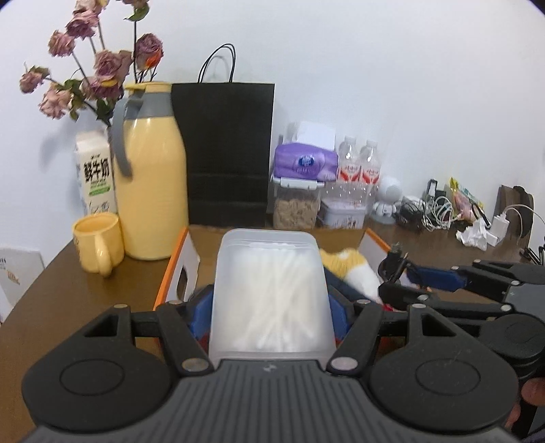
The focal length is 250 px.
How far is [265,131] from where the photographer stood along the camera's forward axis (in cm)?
50.3

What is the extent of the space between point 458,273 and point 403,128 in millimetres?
626

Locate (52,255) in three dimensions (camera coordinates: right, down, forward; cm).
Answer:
(-77.5, 9.9, 65.2)

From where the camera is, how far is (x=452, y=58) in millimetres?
549

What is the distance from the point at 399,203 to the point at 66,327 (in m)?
0.848

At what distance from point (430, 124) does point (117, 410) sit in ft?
2.942

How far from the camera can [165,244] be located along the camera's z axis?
0.432 meters

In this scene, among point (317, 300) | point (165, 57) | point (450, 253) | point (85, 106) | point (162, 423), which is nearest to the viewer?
point (162, 423)

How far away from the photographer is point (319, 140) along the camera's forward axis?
0.556m

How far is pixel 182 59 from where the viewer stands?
19.84 inches

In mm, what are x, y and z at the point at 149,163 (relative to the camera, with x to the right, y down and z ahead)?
(-195, -103, 367)

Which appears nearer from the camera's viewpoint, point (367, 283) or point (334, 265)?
point (367, 283)

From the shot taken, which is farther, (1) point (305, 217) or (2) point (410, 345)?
(1) point (305, 217)

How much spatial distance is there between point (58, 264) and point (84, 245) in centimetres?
11.5

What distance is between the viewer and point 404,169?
70.2 centimetres

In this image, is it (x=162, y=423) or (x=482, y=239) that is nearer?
(x=162, y=423)

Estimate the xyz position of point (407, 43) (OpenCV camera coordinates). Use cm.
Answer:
(40.8, -55.0, 52.9)

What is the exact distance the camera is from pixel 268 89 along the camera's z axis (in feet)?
1.521

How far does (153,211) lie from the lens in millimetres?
401

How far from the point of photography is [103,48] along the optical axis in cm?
44.2

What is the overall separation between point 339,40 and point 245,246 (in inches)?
26.17

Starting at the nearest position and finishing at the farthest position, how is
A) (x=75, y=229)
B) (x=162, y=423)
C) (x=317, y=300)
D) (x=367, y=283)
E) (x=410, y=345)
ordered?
(x=162, y=423) → (x=410, y=345) → (x=317, y=300) → (x=367, y=283) → (x=75, y=229)

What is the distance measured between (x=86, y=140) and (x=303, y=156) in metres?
0.465
